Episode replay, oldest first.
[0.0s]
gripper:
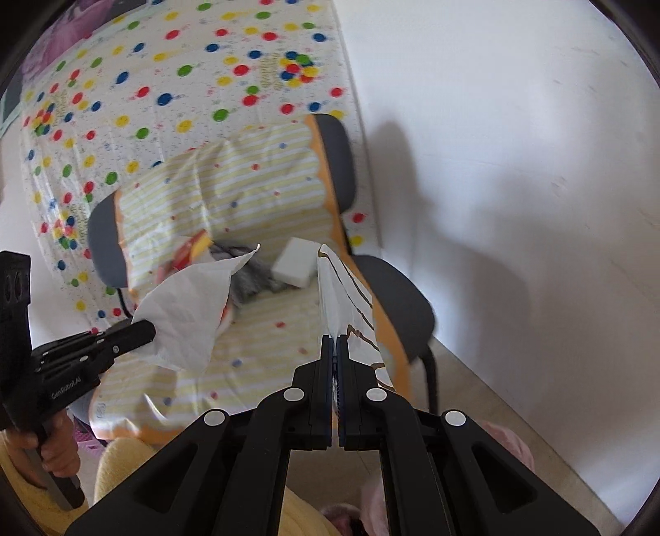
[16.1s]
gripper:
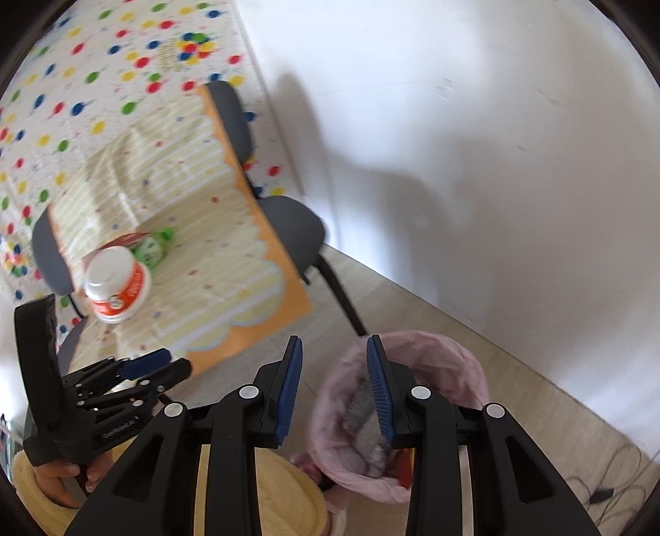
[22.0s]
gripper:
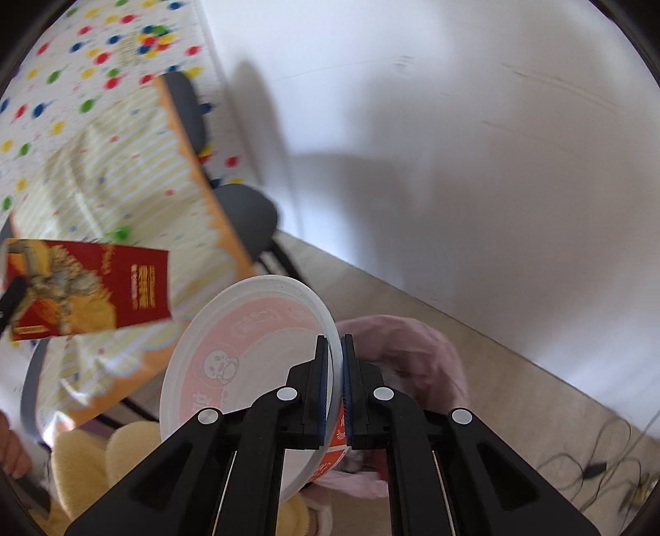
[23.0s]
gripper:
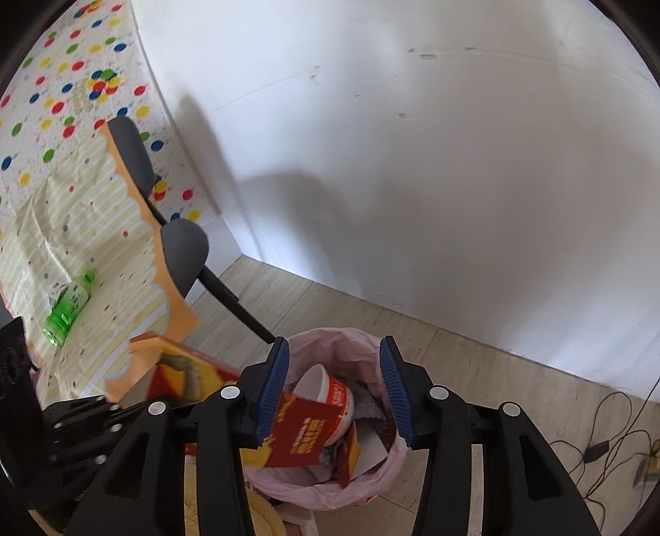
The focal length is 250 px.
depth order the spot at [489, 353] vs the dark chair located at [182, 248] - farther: the spot at [489, 353]
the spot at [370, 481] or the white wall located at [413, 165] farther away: the white wall located at [413, 165]
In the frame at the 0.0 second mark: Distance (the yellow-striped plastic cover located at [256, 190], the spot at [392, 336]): 43.3 cm
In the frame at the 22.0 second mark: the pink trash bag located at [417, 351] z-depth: 38.9 cm
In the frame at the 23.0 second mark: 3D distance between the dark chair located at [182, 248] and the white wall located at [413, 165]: 39.5 cm
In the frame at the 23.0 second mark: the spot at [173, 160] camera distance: 75.3 cm
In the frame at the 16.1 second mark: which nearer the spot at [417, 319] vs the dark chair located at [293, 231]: the dark chair located at [293, 231]
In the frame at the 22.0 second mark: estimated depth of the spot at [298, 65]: 44.0 cm
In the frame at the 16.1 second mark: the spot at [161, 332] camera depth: 30.2 cm
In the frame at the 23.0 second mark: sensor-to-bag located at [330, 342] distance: 40.0 cm
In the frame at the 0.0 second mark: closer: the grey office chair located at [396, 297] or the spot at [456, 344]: the grey office chair located at [396, 297]
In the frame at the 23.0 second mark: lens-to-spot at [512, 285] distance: 41.3 cm
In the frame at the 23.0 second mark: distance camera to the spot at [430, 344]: 64.2 cm
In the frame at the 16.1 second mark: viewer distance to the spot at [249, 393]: 7.6 cm
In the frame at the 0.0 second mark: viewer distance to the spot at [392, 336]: 32.7 cm
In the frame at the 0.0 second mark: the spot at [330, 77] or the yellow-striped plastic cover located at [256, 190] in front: the yellow-striped plastic cover located at [256, 190]
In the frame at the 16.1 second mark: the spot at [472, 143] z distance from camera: 35.9 cm
